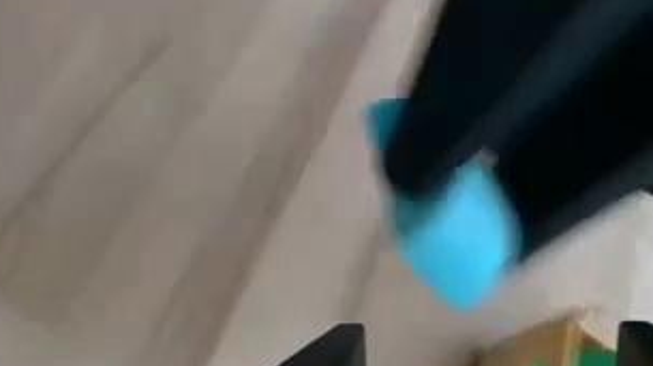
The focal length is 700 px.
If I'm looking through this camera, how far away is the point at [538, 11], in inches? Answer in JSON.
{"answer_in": 4.5}
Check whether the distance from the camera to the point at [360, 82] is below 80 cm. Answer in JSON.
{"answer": true}
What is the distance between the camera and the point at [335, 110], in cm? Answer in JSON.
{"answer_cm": 30.3}
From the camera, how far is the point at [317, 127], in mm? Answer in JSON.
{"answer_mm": 293}
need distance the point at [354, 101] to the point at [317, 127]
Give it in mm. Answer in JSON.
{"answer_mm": 27}
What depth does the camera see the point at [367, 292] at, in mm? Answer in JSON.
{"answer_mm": 280}
